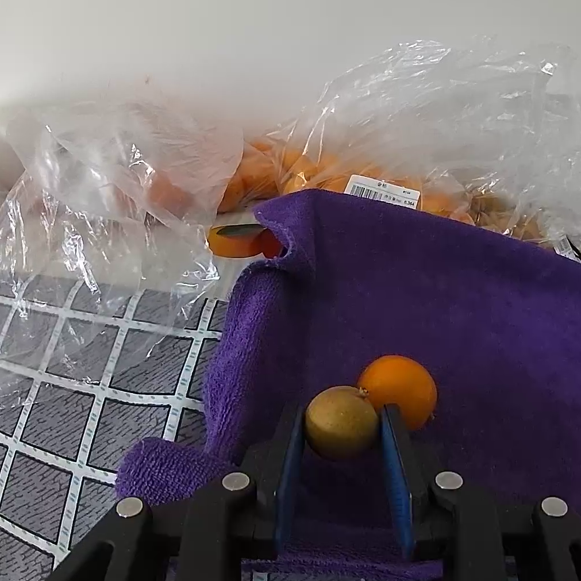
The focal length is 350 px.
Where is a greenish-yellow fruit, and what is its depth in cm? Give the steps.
Location: (341, 419)
Edges: (324, 390), (356, 454)
Span in pixels = sqrt((356 - 324)**2 + (454 - 390)**2) = 72 px
Actual span ~ 2.3 cm
Depth = focal length * actual span / span in pixels = 350 * 2.3 / 72 = 11.2 cm
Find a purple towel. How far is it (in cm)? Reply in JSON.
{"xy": [542, 354], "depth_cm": 20.4}
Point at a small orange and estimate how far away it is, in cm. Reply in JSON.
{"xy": [398, 380], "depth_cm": 13.7}
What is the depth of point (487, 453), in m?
0.150
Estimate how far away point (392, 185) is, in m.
0.260
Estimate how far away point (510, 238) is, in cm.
23.8
